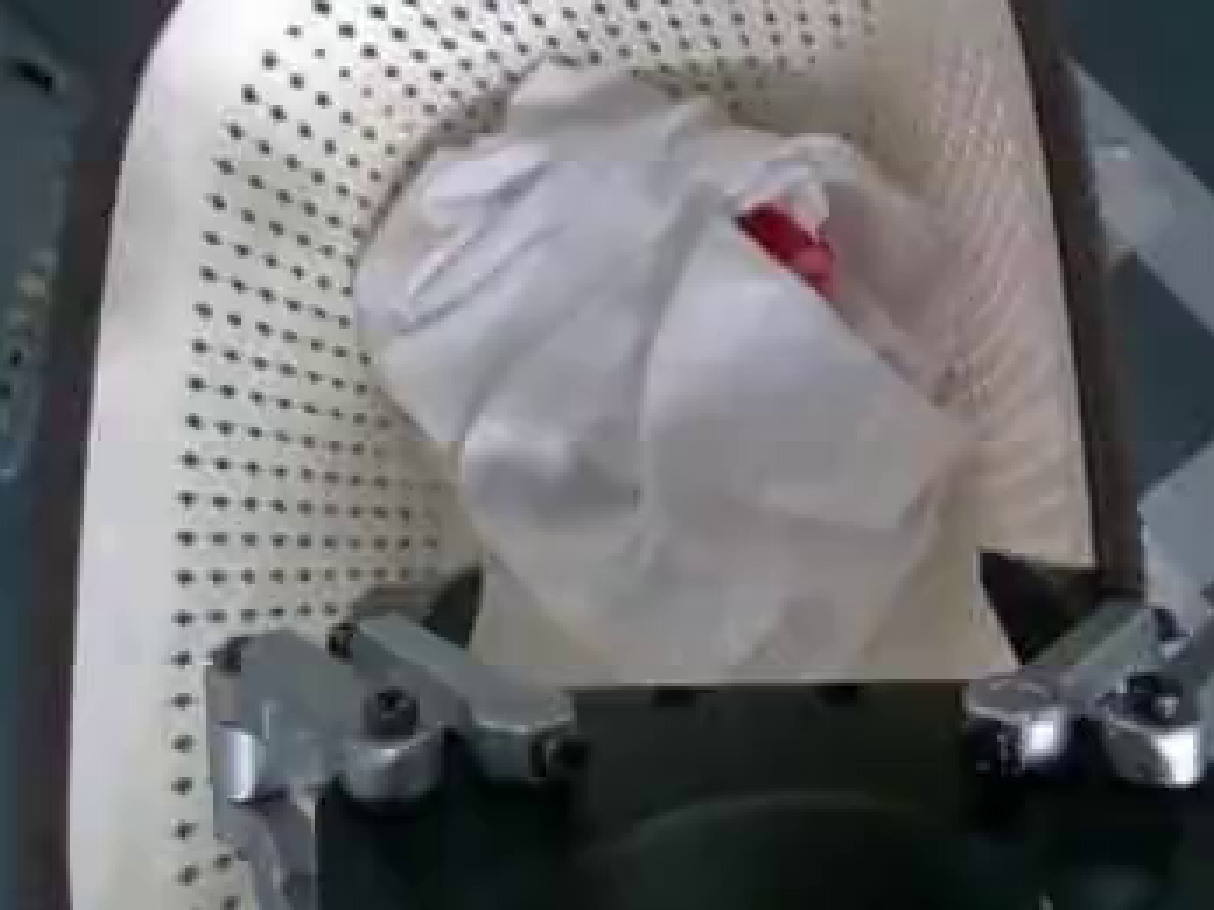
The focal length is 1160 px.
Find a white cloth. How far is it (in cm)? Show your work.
Position in the image: (694, 432)
Opposite edges: (449, 150), (907, 572)
Apparent size = sqrt((907 - 449)^2 + (572 - 150)^2) = 623 px
Real size: about 24.2 cm
Distance from the camera = focal length * real size / apparent size = 1160 * 24.2 / 623 = 45.1 cm
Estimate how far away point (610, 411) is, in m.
0.44
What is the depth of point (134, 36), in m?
0.36
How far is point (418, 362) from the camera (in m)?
0.46
